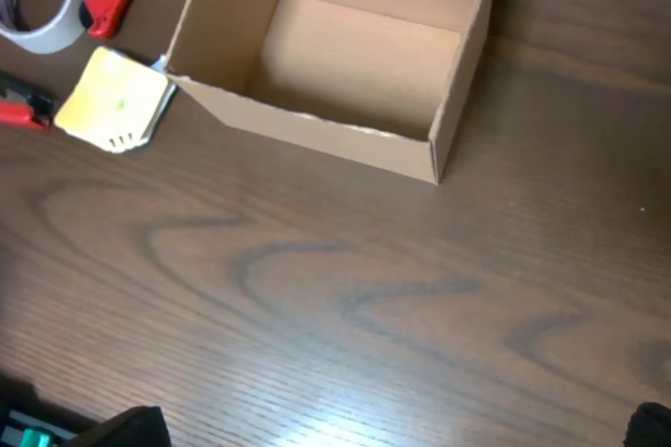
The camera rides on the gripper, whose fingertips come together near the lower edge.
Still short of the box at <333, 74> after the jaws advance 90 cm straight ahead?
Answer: No.
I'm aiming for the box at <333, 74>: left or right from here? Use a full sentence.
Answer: Relative to my fingers, the box at <333, 74> is on my left.
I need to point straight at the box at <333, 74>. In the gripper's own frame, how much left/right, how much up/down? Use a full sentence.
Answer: To center the box at <333, 74> on the tool axis, the gripper moves 5.4 cm left and 4.9 cm up.
